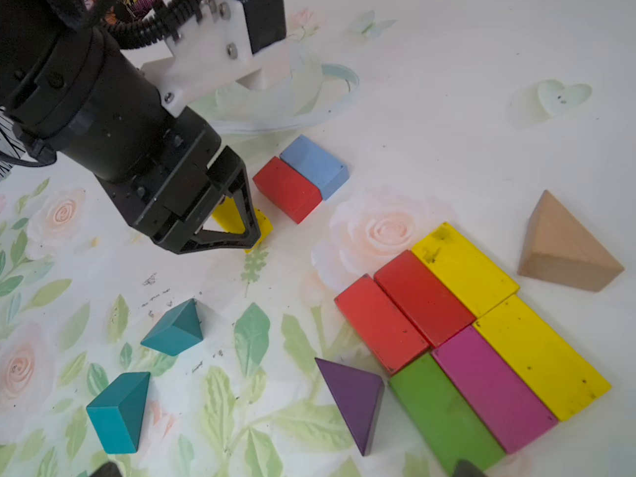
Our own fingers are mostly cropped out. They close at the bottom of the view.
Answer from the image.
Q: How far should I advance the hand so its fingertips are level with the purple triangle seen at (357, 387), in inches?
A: 3.3 in
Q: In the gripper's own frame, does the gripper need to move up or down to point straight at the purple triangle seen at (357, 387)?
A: Down
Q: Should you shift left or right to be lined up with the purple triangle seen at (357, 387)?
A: Right
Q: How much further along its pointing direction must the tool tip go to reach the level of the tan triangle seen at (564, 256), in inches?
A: 4.2 in
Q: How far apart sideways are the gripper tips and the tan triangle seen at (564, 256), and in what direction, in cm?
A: 15.1 cm right
